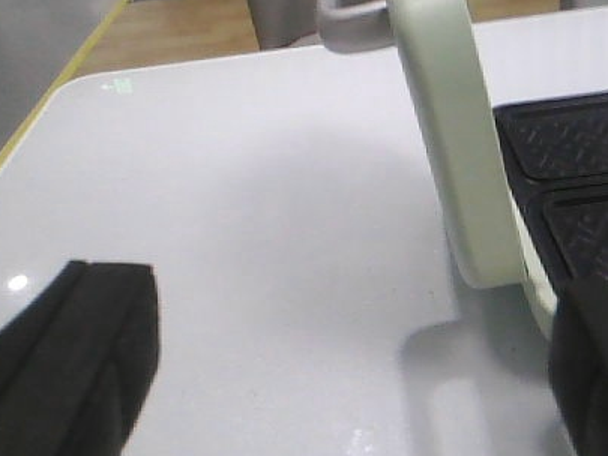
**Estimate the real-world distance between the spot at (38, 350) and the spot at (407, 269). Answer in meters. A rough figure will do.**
Roughly 0.45 m in a straight line.

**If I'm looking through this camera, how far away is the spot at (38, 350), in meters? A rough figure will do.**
Around 0.09 m.

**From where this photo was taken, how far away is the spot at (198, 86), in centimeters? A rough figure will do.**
Close to 84 cm.

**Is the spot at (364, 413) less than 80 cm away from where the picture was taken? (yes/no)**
yes

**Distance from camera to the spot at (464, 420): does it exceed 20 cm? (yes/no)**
yes

